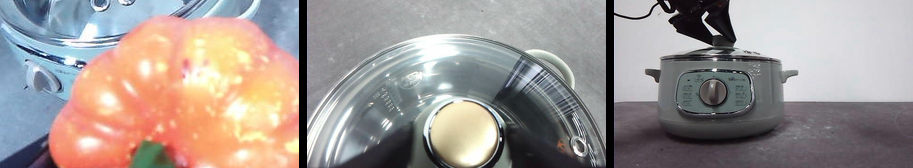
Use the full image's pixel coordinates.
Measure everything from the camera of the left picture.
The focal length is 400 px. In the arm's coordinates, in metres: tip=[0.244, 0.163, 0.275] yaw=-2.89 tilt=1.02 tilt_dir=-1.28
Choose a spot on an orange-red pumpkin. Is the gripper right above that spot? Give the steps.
Orange-red pumpkin: at (195, 143)
Going straight down, the gripper lands at: (192, 138)
Gap right in the image: about 0.003 m
Gap up in the image: about -0.017 m
Image right, in the arm's axes = (cos(yaw), sin(yaw)) = (cos(-2.89), sin(-2.89)) = (-0.969, -0.249)
Image up, in the arm's axes = (-sin(yaw), cos(yaw)) = (0.249, -0.969)
Move = gap right * image right + gap up * image up = 0.003 * (-0.969, -0.249) + (-0.017) * (0.249, -0.969) = (-0.007, 0.016) m
New position = tip + move = (0.244, 0.163) + (-0.007, 0.016) = (0.237, 0.179) m
Length of the move = sqrt((-0.007)^2 + 0.016^2) = 0.017 m
Lined up (within 0.02 m)? 0.017 < 0.02, so yes
